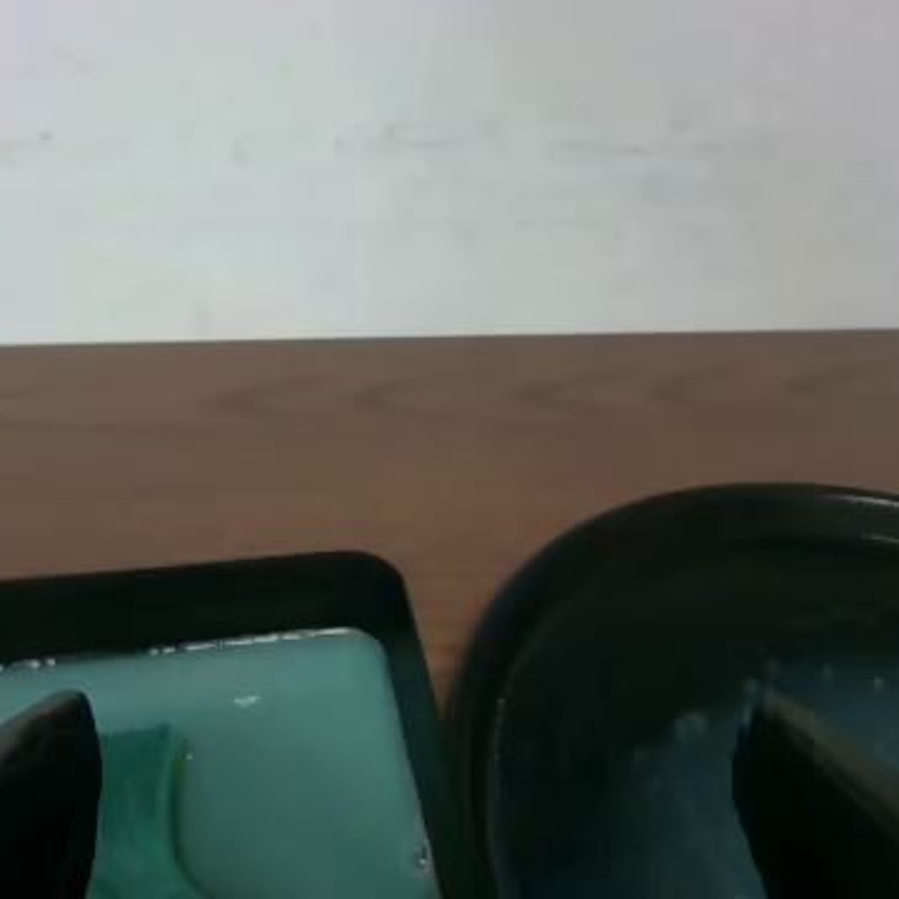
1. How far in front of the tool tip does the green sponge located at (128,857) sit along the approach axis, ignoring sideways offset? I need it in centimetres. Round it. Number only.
8
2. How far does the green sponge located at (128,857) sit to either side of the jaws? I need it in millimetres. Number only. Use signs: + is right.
-82
